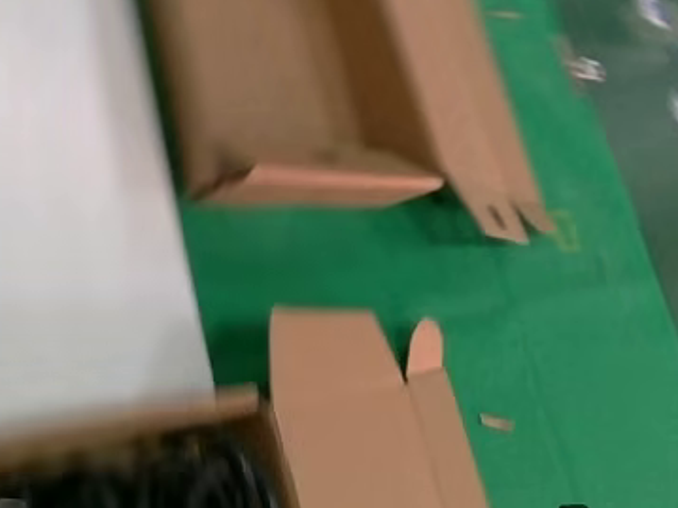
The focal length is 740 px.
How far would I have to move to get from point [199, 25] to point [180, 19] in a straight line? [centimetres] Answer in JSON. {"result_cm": 6.2}
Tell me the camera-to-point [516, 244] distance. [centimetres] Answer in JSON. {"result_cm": 64.4}
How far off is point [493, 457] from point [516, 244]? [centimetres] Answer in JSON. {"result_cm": 18.9}
